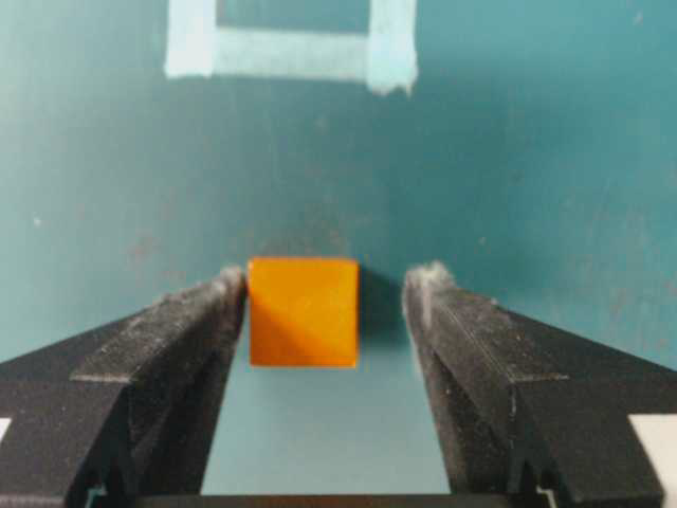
the depth at the surface at <41, 225>? In centimetres, please. A rough figure will do.

Around 18 cm.

Estimate the distance from the camera to the surface at <154, 86>. In centimetres, please. A rough figure will do.

Around 18 cm.

What is the depth value of the surface at <528, 396>? In centimetres, please. A rough figure will do.

Around 8 cm.

Hey, which is nearer the camera, the surface at <93, 383> or the surface at <485, 69>?

The surface at <93, 383>.

Kindly provide the distance between the surface at <67, 271> and the surface at <485, 69>. In centimetres, please. A rough figure will do.

Around 12 cm.

Where along the depth axis is the surface at <67, 271>, counting from the camera? In centimetres, please. A rough figure will do.

Around 18 cm.

I'd like the distance from the camera to the surface at <197, 49>. In centimetres, please. A rough figure will do.

Around 18 cm.

